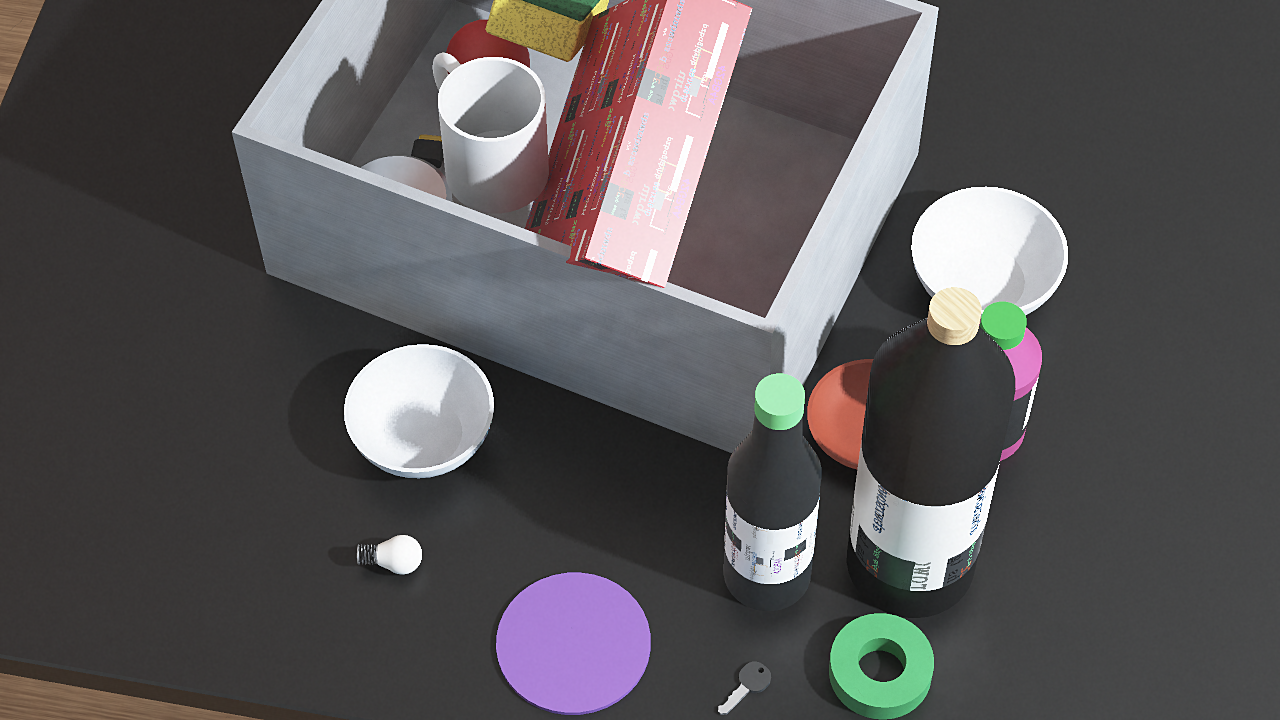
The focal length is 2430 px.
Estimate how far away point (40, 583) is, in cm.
166.4
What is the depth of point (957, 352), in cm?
141.5
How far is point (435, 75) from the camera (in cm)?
170.8
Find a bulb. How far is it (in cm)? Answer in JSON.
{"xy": [392, 554], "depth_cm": 164.5}
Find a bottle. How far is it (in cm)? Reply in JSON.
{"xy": [772, 502], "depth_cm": 152.5}
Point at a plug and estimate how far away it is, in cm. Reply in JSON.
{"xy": [429, 149], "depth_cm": 184.2}
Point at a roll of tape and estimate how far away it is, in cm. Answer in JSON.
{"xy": [893, 642], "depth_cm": 161.4}
